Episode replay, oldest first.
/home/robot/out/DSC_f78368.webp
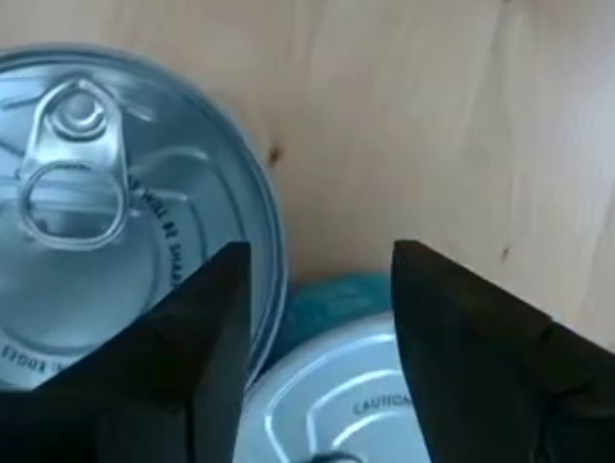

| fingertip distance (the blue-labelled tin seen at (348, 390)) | 3.4 cm |
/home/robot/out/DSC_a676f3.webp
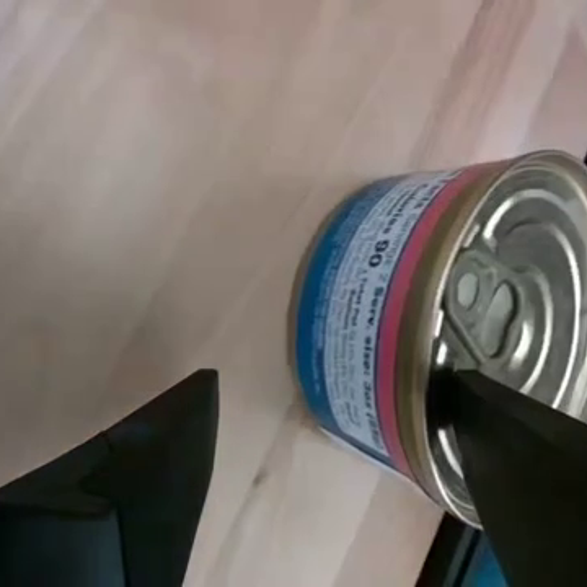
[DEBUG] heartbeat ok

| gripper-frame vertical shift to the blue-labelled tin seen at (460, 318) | 1.6 cm up |
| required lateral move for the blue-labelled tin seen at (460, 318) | right |
